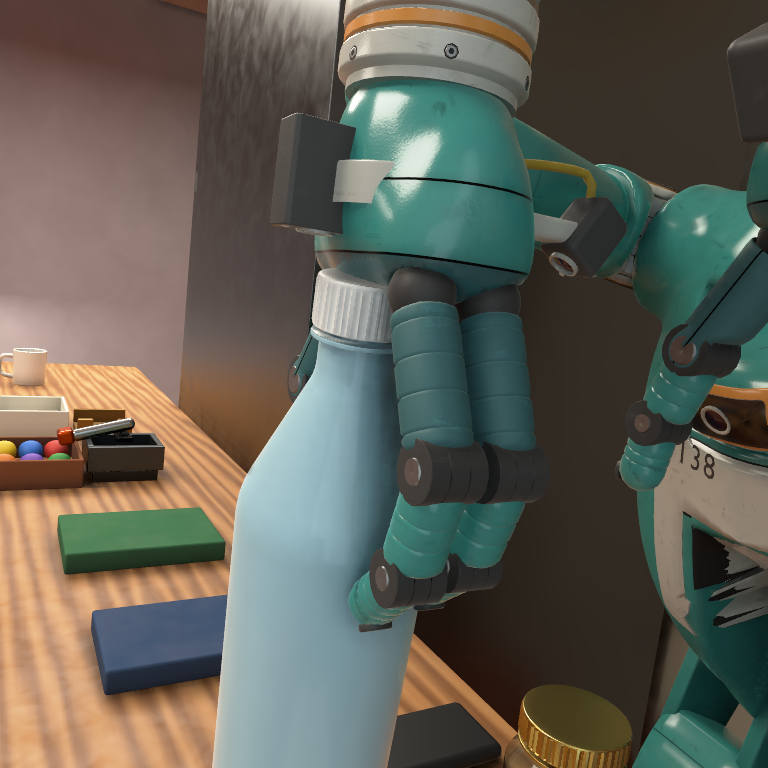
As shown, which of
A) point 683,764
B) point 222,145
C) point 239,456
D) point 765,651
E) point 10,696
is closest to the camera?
point 10,696

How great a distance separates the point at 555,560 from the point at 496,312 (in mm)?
1298

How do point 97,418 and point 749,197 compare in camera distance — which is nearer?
point 749,197

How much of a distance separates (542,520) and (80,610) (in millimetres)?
915

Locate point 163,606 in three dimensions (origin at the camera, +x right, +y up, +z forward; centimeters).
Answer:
(-21.5, -21.7, 66.4)

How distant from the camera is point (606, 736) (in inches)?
14.23

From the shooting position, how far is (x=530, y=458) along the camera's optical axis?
18.6 cm

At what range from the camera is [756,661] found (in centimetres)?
64.3

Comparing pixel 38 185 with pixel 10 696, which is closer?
pixel 10 696

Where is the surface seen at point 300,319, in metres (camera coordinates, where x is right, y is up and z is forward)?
(-0.132, 0.102, 1.074)

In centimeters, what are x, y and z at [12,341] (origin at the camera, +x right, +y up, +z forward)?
(-239.1, 27.3, 438.3)

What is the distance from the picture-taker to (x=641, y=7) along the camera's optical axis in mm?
1248

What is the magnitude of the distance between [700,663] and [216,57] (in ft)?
5.061

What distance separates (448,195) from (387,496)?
0.091m

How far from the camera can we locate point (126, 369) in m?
2.224

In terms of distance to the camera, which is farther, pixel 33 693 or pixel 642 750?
pixel 642 750

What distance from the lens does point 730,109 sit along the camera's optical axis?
1.406 m

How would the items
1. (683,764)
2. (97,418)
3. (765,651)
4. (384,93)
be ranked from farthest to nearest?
(97,418)
(683,764)
(765,651)
(384,93)

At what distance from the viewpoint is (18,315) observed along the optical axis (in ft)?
14.348

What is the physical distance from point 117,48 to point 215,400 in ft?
12.672

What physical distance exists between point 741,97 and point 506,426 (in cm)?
9.9

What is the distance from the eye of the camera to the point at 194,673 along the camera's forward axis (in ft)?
1.919

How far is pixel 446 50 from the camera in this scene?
18.4 centimetres
